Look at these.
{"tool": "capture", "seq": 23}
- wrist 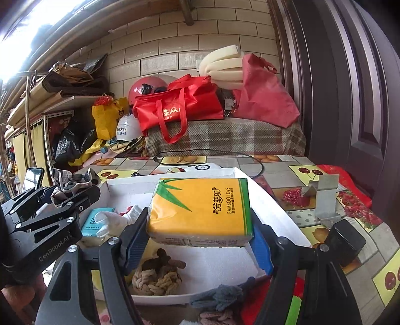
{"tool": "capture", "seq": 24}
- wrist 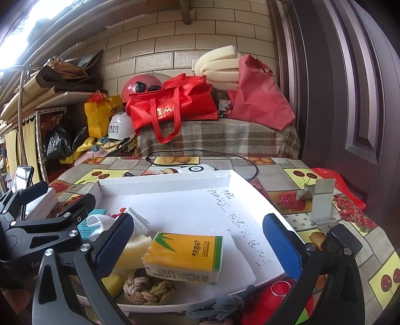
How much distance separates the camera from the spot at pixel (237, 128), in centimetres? ~60.1 cm
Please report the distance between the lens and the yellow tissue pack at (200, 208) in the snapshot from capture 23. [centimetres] ~10.1 cm
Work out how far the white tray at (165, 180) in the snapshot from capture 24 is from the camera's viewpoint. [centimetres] ~31.2 cm
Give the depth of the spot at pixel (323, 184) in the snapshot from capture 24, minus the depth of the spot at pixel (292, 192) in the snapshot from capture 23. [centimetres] -9.1 cm
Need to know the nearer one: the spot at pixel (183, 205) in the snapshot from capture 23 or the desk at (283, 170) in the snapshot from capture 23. the spot at pixel (183, 205) in the snapshot from capture 23
